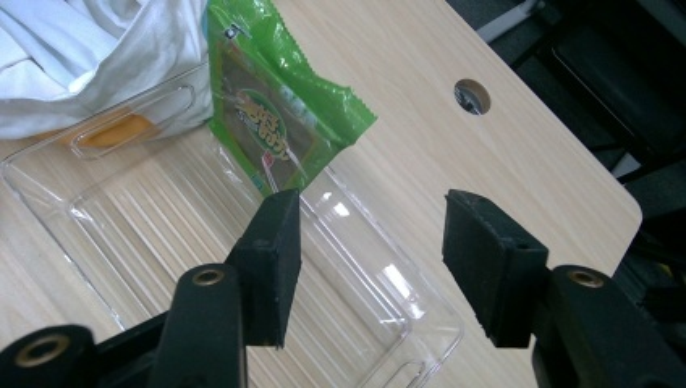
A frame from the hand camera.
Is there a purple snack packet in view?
no
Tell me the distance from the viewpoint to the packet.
8.3 inches
